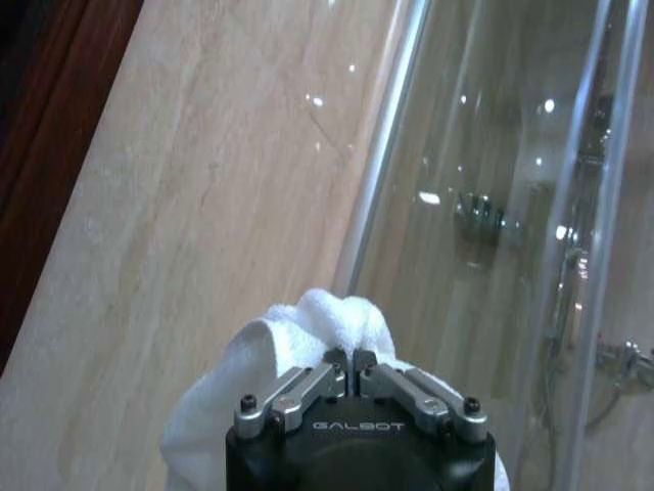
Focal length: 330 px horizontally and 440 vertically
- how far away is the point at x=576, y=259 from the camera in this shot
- 552 millimeters.
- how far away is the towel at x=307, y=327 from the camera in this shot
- 207 millimeters.
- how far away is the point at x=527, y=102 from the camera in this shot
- 656 millimeters.
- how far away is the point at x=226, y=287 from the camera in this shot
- 523 millimeters.
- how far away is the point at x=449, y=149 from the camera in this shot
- 716 millimeters.
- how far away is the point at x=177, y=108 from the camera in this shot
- 431 millimeters.
